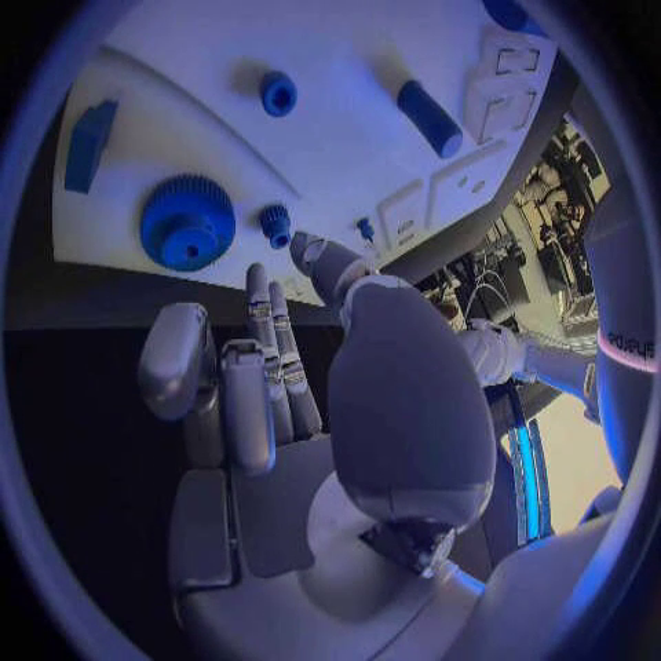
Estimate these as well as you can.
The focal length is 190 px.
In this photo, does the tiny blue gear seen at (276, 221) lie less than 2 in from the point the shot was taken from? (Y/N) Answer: N
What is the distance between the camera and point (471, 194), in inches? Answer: roughly 7.3 in
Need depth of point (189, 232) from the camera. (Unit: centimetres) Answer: roughly 7.9 cm
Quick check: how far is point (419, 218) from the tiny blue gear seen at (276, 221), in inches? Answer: roughly 7.3 in
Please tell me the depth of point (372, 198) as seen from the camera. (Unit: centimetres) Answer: roughly 15.6 cm
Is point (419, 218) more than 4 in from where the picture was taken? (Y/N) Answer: Y
